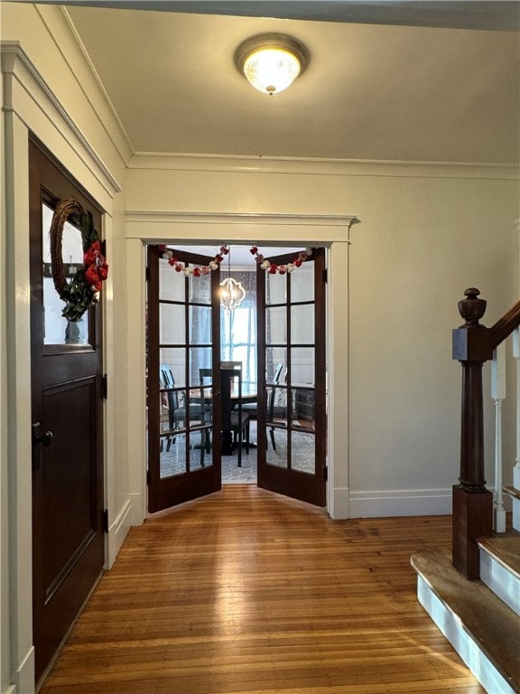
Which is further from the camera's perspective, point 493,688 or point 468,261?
point 468,261

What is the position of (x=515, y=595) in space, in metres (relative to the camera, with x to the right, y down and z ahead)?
(1.05, 1.03, 1.58)

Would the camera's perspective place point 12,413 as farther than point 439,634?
No

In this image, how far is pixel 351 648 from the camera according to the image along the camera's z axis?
1678 millimetres

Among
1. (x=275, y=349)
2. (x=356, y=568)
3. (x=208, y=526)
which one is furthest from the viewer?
(x=275, y=349)

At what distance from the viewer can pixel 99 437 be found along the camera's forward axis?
2.19 m

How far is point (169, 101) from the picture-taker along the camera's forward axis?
87.0 inches

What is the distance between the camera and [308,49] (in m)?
1.82

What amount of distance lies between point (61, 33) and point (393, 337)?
8.69 feet

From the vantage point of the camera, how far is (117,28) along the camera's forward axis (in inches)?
66.8

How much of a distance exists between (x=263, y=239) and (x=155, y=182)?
2.95ft

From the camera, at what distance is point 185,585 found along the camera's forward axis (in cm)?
212

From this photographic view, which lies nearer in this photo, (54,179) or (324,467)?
(54,179)

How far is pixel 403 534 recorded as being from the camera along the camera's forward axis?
2.70m

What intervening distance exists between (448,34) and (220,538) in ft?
10.1

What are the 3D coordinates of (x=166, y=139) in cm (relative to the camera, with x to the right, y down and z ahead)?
(-64, -141, 261)

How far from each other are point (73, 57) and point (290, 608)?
284 centimetres

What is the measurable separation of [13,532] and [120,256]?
1868 millimetres

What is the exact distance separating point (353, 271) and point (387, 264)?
28 centimetres

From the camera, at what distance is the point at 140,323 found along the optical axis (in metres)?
2.85

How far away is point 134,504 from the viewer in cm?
282

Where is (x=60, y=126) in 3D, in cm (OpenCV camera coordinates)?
(-84, -93, 161)

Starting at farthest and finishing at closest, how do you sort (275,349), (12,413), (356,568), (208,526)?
(275,349)
(208,526)
(356,568)
(12,413)
